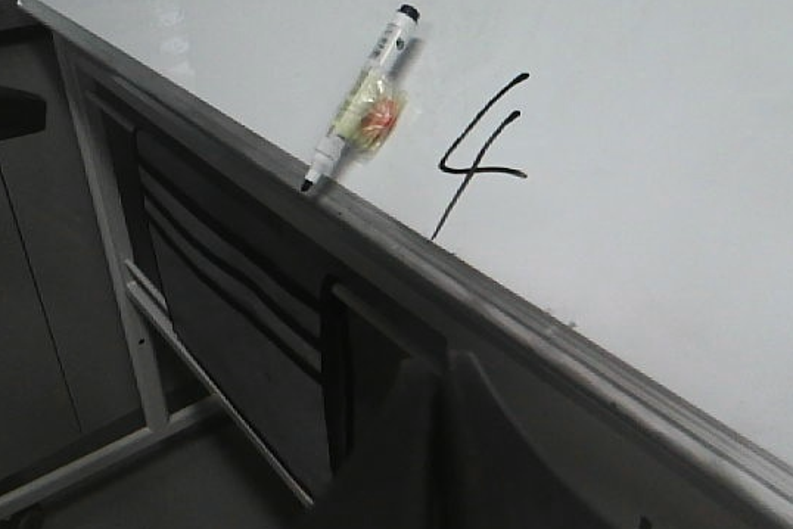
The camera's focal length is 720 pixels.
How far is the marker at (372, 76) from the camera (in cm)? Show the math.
Real size ~ 12.8 cm
Edges: (306, 190), (413, 8)
Apparent size = sqrt((413 - 306)**2 + (190 - 8)**2) = 211 px
Depth = focal length * real size / apparent size = 720 * 12.8 / 211 = 43.7 cm
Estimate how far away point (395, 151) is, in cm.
42.7
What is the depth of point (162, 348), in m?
1.24
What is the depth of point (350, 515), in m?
0.07
